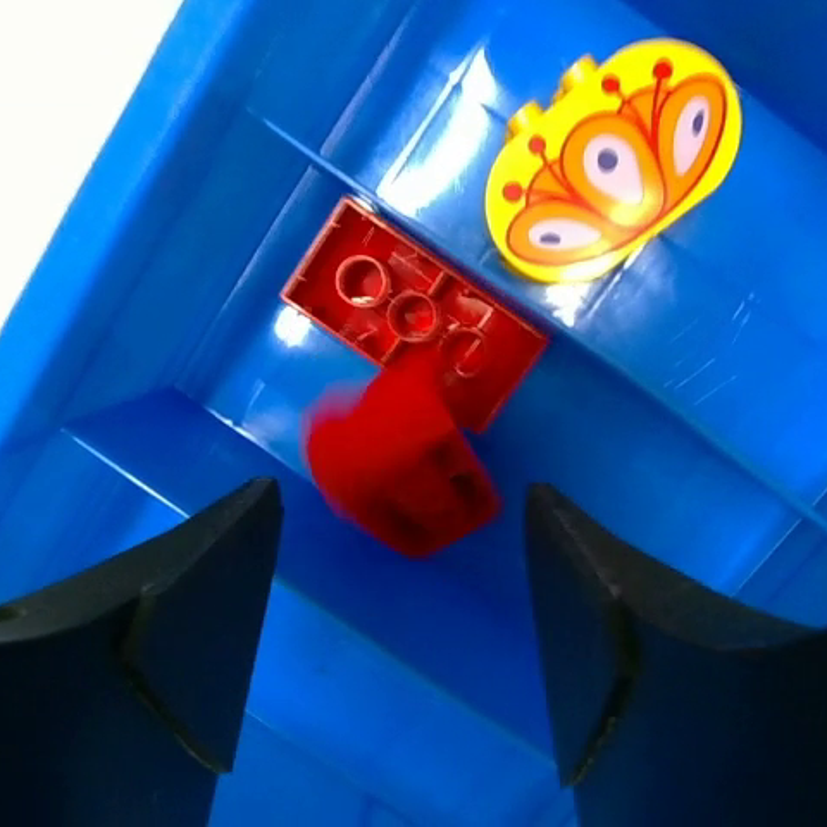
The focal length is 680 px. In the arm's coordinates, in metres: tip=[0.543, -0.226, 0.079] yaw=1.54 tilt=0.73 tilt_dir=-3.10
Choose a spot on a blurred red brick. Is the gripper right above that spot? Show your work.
Blurred red brick: pixel (397, 462)
Where the gripper would land: (412, 462)
Error right in the picture ≈ -0.004 m
Error up in the picture ≈ 0.000 m
Picture right, in the arm's axes = (cos(yaw), sin(yaw)) = (cos(1.54), sin(1.54)) = (0.031, 1.000)
Picture up, in the arm's axes = (-sin(yaw), cos(yaw)) = (-1.000, 0.031)
Move = error right × picture right + error up × picture up = -0.004 × (0.031, 1.000) + 0.000 × (-1.000, 0.031) = (0.000, -0.004) m
Goal = tip + move = (0.543, -0.226) + (0.000, -0.004) = (0.543, -0.230) m
Distance to move = √(0.000² + (-0.004)²) = 0.004 m
Lined up (within 0.02 m)? 0.004 < 0.02, so yes
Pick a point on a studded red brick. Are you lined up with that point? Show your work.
Studded red brick: pixel (412, 321)
Where the gripper would land: (412, 462)
Error right in the picture ≈ 0.000 m
Error up in the picture ≈ 0.037 m
Picture right, in the arm's axes = (cos(yaw), sin(yaw)) = (cos(1.54), sin(1.54)) = (0.031, 1.000)
Picture up, in the arm's axes = (-sin(yaw), cos(yaw)) = (-1.000, 0.031)
Move = error right × picture right + error up × picture up = 0.000 × (0.031, 1.000) + 0.037 × (-1.000, 0.031) = (-0.037, 0.001) m
Goal = tip + move = (0.543, -0.226) + (-0.037, 0.001) = (0.506, -0.225) m
Distance to move = √((-0.037)² + 0.001²) = 0.037 m
Lined up (within 0.02 m)? 0.037 ≥ 0.02, so no
